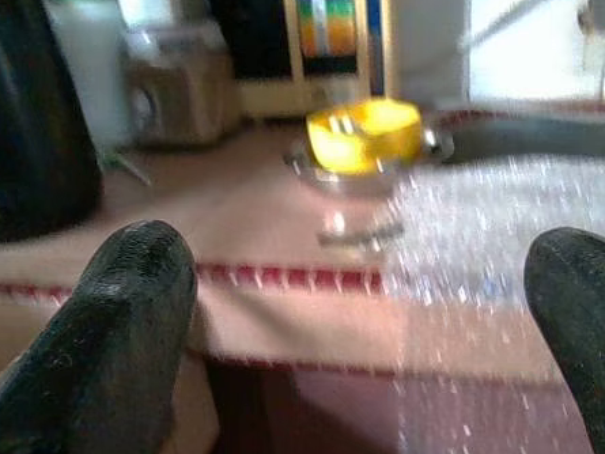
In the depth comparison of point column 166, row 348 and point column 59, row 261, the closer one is point column 166, row 348.
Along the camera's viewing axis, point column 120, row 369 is 69 mm out.
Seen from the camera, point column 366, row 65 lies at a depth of 688 mm.
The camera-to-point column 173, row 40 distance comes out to 638 mm.
